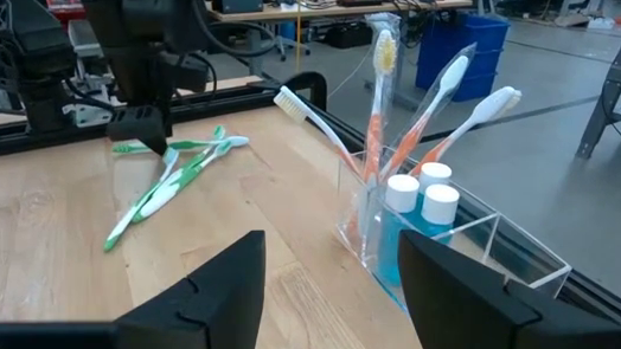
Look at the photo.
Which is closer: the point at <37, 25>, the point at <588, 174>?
the point at <37, 25>
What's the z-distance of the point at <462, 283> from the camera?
7.2 centimeters
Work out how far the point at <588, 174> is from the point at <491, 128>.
66.9 centimeters
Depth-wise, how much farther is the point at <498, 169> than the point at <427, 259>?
206.5 centimeters
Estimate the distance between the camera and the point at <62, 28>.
48.9 centimeters
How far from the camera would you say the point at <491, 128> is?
263.2 centimeters
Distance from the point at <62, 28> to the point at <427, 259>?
57.9 centimeters
